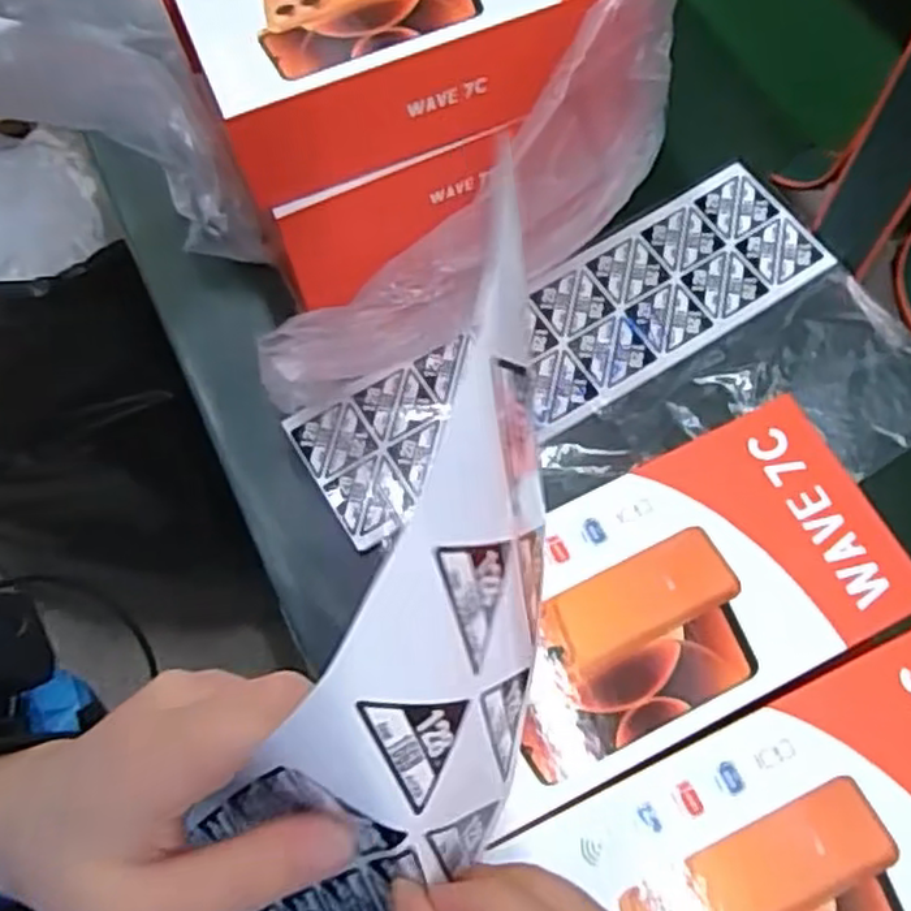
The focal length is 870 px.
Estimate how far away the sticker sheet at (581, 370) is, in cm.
47.6
